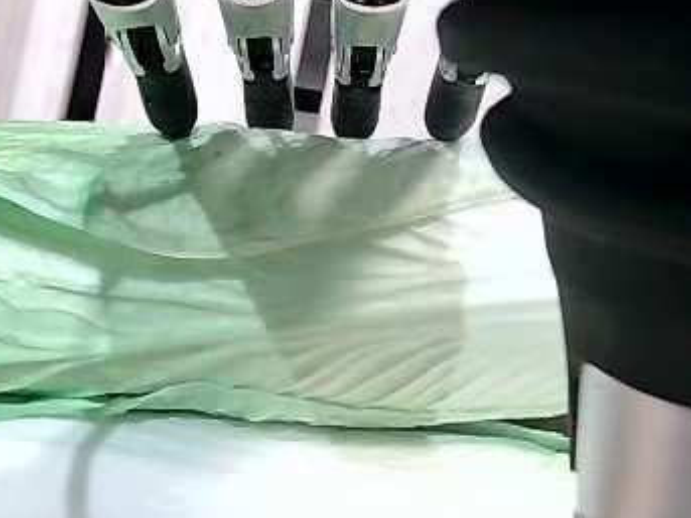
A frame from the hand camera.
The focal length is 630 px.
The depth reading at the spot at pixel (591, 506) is 8 cm.
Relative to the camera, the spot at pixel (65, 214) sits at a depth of 15 cm.
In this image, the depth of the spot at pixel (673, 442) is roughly 7 cm.
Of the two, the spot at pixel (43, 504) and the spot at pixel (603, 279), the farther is the spot at pixel (43, 504).
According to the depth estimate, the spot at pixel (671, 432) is 7 cm from the camera.
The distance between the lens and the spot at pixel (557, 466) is 16 cm.
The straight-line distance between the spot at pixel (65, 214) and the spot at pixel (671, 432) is 14 cm.
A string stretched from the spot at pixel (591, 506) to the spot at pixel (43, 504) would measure 12 cm.
